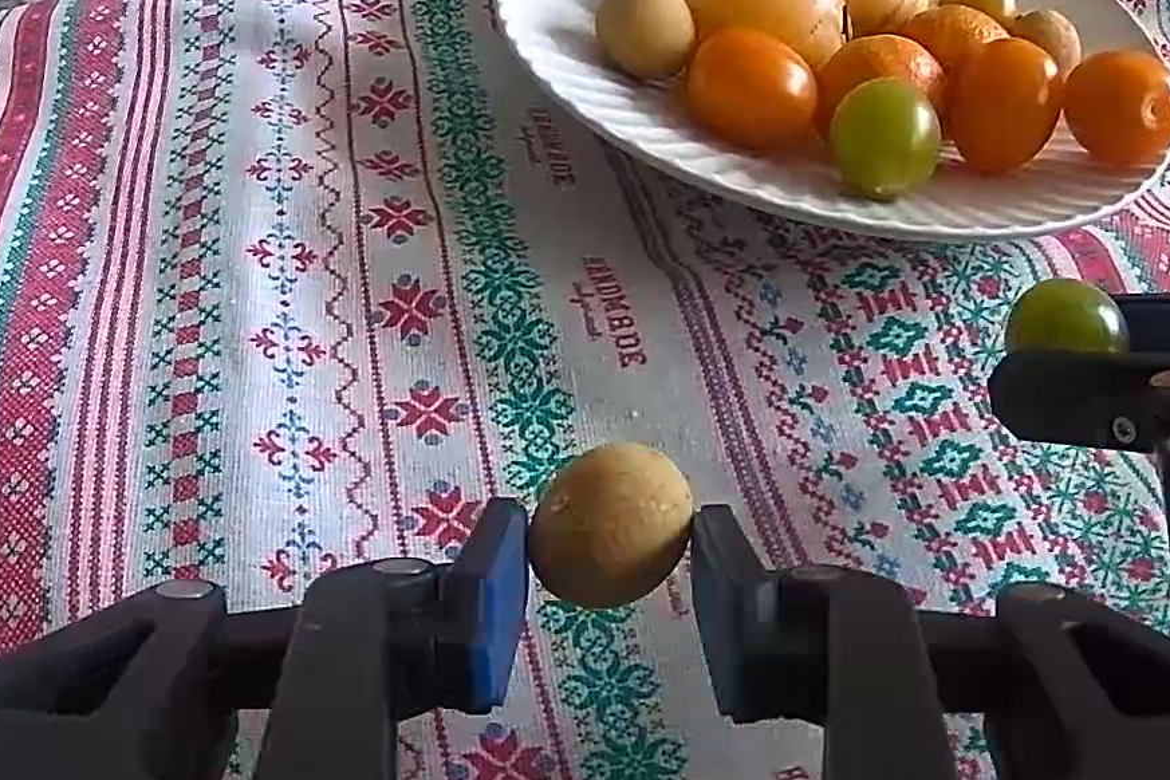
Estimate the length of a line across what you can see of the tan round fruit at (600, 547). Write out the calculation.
Real size ≈ 2.6 cm
Opposite edges: (575, 603), (648, 446)
Apparent size = sqrt((648 - 575)^2 + (603 - 446)^2) = 173 px
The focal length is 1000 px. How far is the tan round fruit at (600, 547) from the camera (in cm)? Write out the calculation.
Depth = focal length * real size / apparent size = 1000 * 2.6 / 173 = 15.0 cm
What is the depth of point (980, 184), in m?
0.256
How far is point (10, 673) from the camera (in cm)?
7.3
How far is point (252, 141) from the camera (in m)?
0.268
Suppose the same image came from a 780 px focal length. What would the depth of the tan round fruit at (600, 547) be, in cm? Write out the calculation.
Depth = focal length * real size / apparent size = 780 * 2.6 / 173 = 11.7 cm
